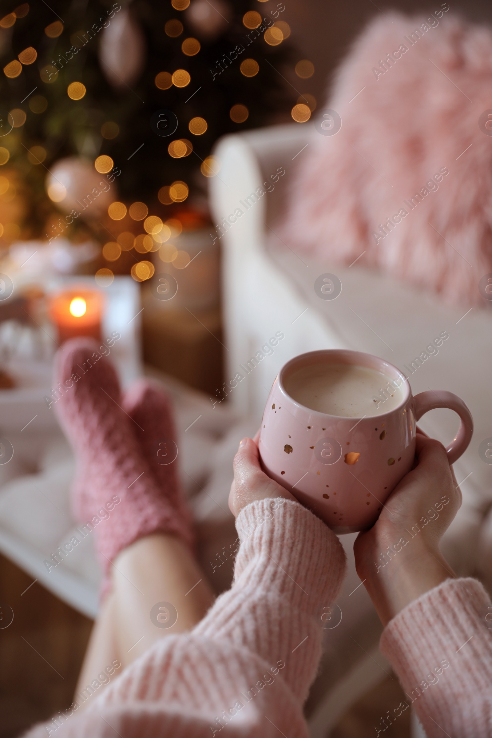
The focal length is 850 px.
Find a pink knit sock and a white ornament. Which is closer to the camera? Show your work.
Pink knit sock: at (110, 458), depth ≈ 88.4 cm
White ornament: at (122, 50), depth ≈ 128.9 cm
Depths: 88.4 < 128.9
Closer to the camera: pink knit sock
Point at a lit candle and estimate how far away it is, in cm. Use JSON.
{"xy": [77, 313], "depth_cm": 111.6}
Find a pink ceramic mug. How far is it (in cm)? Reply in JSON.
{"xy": [347, 444], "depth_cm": 56.2}
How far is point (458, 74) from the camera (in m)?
0.99
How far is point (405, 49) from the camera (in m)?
1.06
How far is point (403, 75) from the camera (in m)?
1.04
